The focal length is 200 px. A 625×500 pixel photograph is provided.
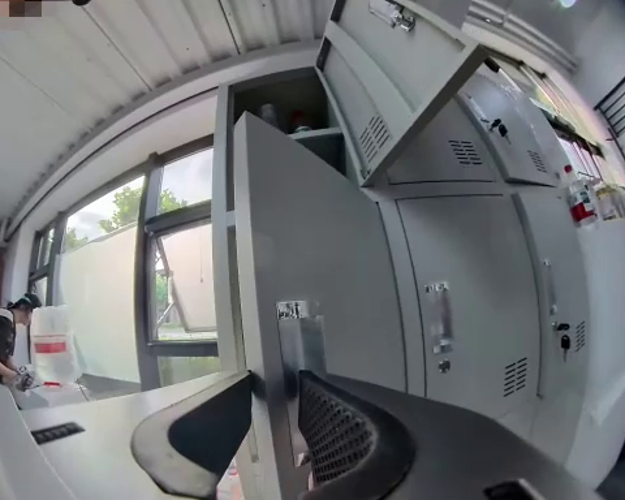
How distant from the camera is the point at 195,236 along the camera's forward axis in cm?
117.5

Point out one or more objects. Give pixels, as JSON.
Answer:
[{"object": "locker door", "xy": [317, 238]}]

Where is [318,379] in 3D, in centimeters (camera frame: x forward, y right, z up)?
(8.6, 0.5, -6.4)

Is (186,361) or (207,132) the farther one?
(207,132)

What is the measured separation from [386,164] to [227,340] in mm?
370

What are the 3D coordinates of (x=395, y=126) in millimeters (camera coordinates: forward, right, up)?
(250, 117, 170)

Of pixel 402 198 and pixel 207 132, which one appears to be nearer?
pixel 402 198

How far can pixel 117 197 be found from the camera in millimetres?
1257

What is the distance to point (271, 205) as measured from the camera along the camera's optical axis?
0.123 meters

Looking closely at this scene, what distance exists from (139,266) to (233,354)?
1.239 metres

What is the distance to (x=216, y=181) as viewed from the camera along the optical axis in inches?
13.88

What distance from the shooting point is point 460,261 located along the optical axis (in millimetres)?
299

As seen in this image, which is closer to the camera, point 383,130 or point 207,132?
point 383,130

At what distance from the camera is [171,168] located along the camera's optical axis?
1.315 metres

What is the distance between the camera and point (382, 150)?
0.292 metres

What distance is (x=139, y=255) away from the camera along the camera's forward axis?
100.8 centimetres

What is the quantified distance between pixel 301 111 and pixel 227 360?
722 mm

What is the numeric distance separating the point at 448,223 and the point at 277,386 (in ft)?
1.185
